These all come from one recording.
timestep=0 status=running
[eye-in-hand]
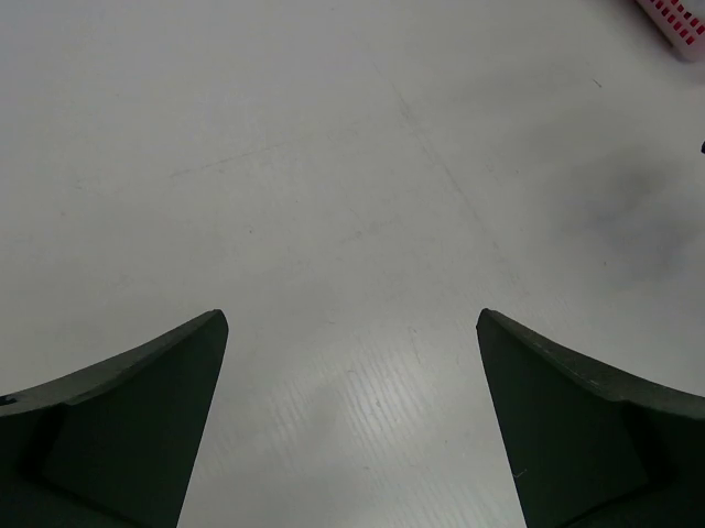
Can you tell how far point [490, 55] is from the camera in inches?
15.9
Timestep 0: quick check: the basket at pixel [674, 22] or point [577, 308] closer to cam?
point [577, 308]
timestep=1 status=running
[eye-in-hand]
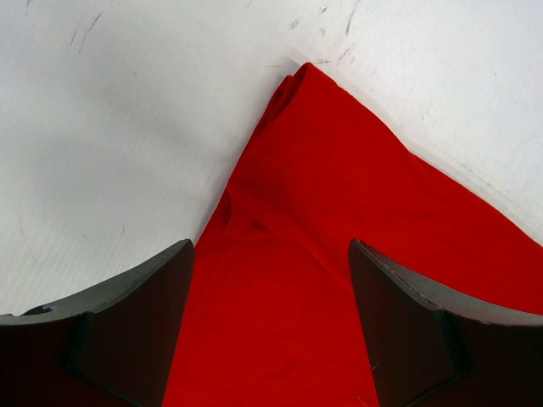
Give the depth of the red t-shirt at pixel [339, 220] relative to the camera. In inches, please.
9.1
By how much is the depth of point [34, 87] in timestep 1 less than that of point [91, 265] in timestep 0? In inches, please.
3.6
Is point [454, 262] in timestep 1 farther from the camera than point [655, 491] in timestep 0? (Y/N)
Y.
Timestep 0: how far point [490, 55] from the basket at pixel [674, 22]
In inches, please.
9.9
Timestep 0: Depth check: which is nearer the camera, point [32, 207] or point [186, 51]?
point [32, 207]
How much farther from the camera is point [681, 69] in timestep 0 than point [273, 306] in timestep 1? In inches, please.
9.4
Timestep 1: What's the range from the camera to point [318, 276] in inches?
9.3
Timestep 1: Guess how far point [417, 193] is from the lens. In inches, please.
9.8
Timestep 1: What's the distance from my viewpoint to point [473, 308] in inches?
2.9
